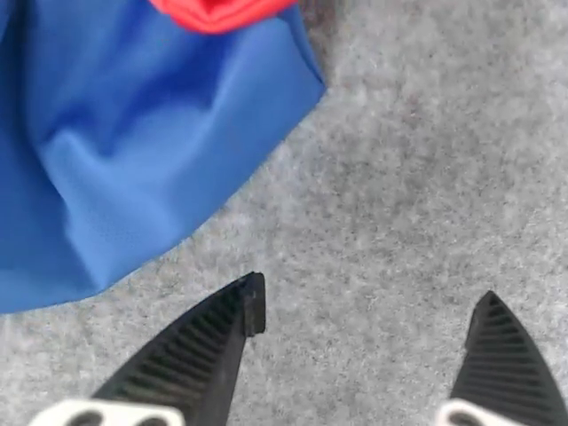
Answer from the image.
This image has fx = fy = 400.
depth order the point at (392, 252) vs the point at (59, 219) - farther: The point at (392, 252).
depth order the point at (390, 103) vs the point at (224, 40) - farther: The point at (390, 103).
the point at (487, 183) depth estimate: 16.7cm.
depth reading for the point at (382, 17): 15.0cm.
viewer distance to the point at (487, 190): 16.7cm.
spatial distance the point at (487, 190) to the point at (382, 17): 8.1cm.
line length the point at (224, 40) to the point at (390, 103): 7.2cm.
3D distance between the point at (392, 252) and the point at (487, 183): 4.8cm.
